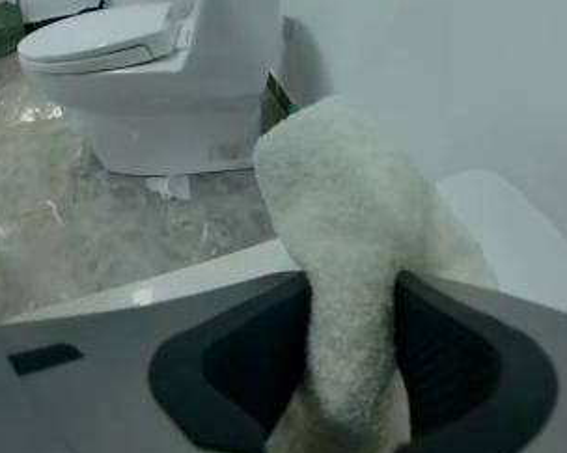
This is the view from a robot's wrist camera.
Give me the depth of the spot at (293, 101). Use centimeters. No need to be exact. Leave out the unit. 102
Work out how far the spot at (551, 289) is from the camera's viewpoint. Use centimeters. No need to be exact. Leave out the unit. 19
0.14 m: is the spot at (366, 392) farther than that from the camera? No.
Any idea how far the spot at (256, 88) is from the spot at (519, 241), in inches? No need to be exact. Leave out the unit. 26
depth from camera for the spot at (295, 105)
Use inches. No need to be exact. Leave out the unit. 40
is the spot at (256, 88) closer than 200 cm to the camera Yes.
